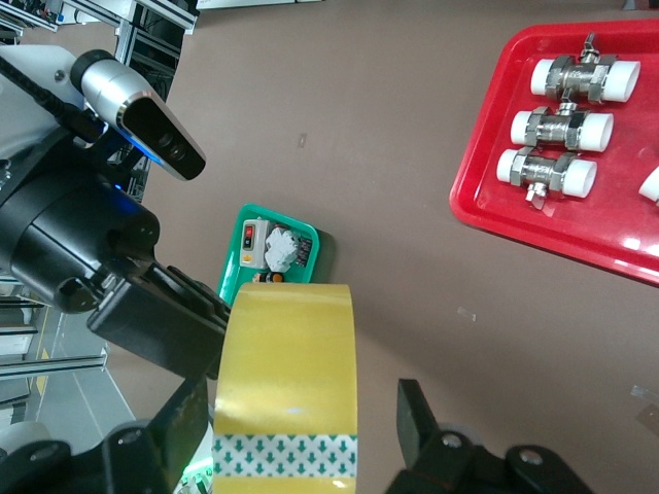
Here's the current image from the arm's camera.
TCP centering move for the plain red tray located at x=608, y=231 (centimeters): right 33, up 5
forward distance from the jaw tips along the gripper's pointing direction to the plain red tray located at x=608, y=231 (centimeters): 29
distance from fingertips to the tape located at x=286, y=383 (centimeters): 1
